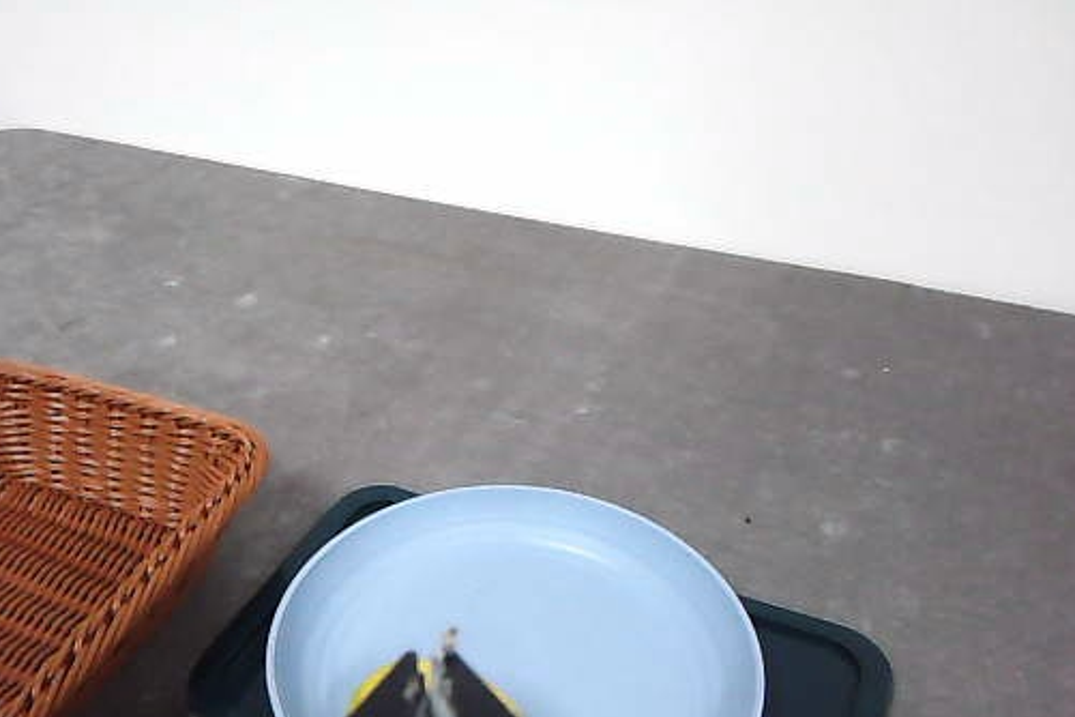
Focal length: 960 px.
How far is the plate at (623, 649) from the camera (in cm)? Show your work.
True size: about 19.8 cm
Opposite edges: (283, 595), (763, 694)
Size in the image = sqrt((763 - 283)^2 + (694 - 595)^2) = 490 px
Depth = focal length * true size / size in the image = 960 * 19.8 / 490 = 38.8 cm
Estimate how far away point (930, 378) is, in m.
0.58
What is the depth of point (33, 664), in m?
0.42
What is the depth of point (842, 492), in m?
0.51
